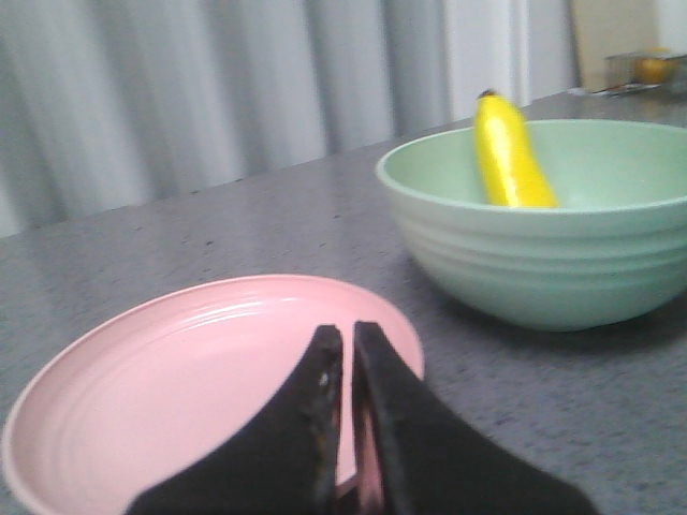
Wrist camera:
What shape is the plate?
Round
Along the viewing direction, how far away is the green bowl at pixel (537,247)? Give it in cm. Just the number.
23.8
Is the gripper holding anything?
No, it appears empty.
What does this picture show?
A pink plate and a green bowl with a yellow banana in it sit on a dark grey surface, with dark gripper fingers in front of the plate.
